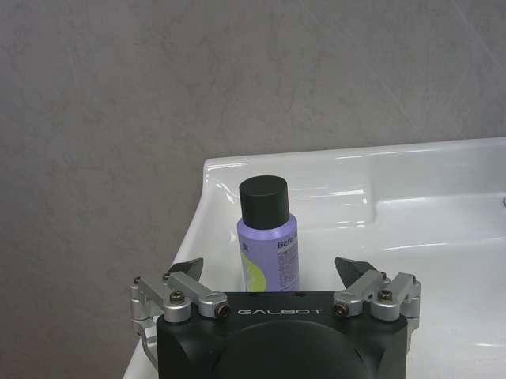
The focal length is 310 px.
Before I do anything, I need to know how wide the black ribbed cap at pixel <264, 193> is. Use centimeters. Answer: 3.2 cm
